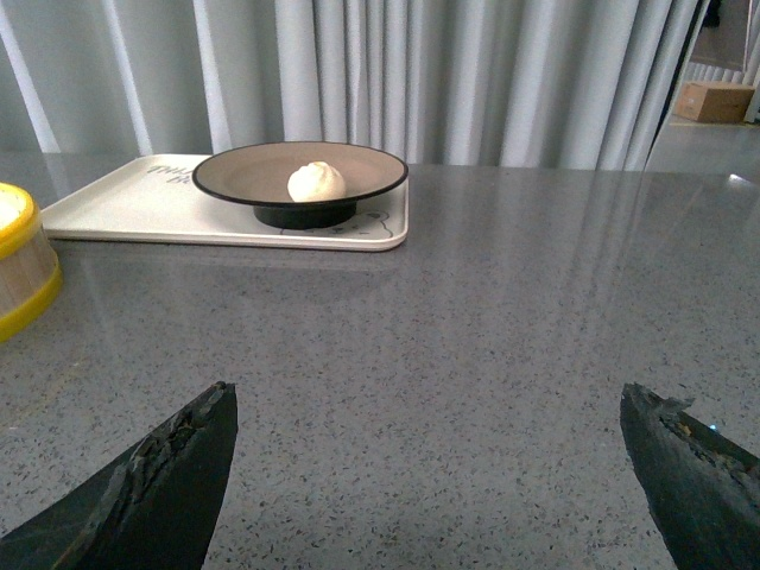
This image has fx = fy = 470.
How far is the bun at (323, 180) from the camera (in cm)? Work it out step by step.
True span ~ 5.7 cm
Edges: (287, 183), (344, 179)
Apparent span = sqrt((344 - 287)**2 + (183 - 179)**2) = 57 px
Distance = focal length * true span / apparent span = 470 * 5.7 / 57 = 47.0 cm
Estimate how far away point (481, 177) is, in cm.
66.8
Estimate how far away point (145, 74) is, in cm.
66.2
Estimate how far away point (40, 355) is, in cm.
30.8
